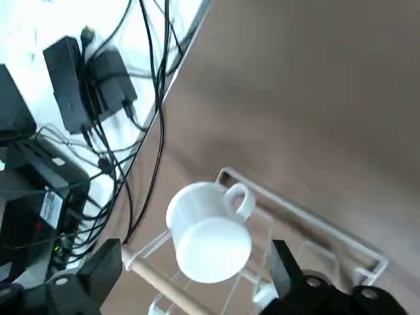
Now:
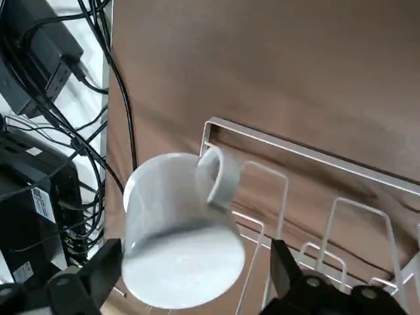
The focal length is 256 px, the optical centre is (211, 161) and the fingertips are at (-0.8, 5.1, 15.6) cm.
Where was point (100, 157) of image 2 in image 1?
[123, 179]
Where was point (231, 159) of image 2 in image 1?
[250, 194]
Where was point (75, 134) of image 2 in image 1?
[110, 155]
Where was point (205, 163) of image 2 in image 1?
[230, 193]
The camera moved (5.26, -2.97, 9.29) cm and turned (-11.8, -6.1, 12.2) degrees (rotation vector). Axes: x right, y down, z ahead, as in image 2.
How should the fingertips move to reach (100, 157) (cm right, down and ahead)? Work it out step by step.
In image 1: (123, 179)
Lens distortion: small
With the camera's turn undone = (123, 179) rotated by (11.8, 6.1, -12.2) degrees = (152, 142)
Disparity in x = 152 - 100 = 52 px
Pixels from centre = 152 - 211 = -59 px
Depth = (focal length · move right - pixels from centre · move ahead) / disparity = (256 · 5.26 - (-59) · 9.29) / 52 = (1346.56 - (-548.11)) / 52 = 1894.67 / 52 = 36.4 cm
Right of the camera = (x - centre x) · depth / focal length = (100 - 211) · 36.4 / 256 = -15.8 cm
Down from the camera = (y - centre y) · depth / focal length = (157 - 161) · 36.4 / 256 = -0.6 cm
Offset = (right, down, depth) - fingertips = (-15.8, -0.6, 36.4) - (-0.8, 5.1, 15.6) = (-15.0, -5.7, 20.8) cm
Is that point where the fingertips would close? no
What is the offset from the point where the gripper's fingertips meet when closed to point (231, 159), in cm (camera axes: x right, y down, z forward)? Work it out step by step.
In image 1: (250, 194)
Lens distortion: small
With the camera's turn undone = (250, 194) rotated by (11.8, 6.1, -12.2) degrees = (279, 129)
Disparity in x = 279 - 231 = 48 px
Pixels from centre = 279 - 211 = 68 px
Depth = (focal length · move right - pixels from centre · move ahead) / disparity = (256 · 5.26 - 68 · 9.29) / 48 = (1346.56 - 631.72) / 48 = 714.84 / 48 = 14.9 cm
Right of the camera = (x - centre x) · depth / focal length = (231 - 211) · 14.9 / 256 = 1.2 cm
Down from the camera = (y - centre y) · depth / focal length = (159 - 161) · 14.9 / 256 = -0.1 cm
Offset = (right, down, depth) - fingertips = (1.2, -0.1, 14.9) - (-0.8, 5.1, 15.6) = (2.0, -5.2, -0.7) cm
Is that point where the fingertips would close? no
